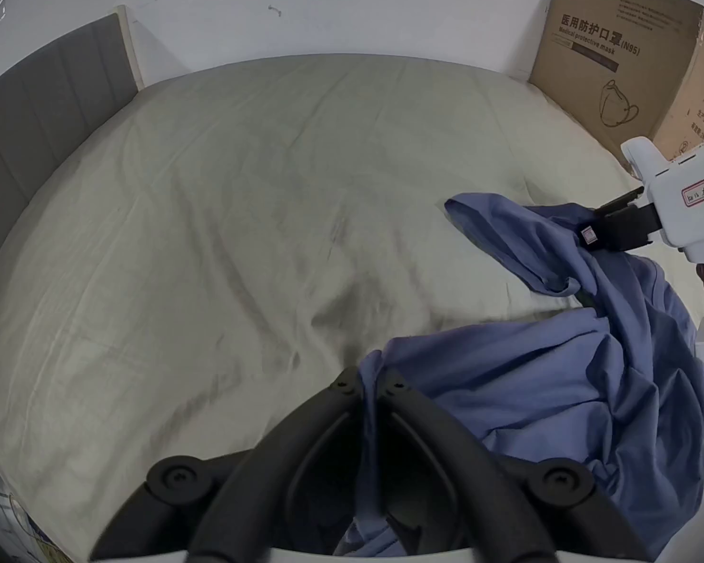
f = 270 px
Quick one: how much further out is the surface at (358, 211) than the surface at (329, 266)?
3.4 cm
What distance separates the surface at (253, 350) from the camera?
18.5 cm
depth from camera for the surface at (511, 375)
14.9 cm
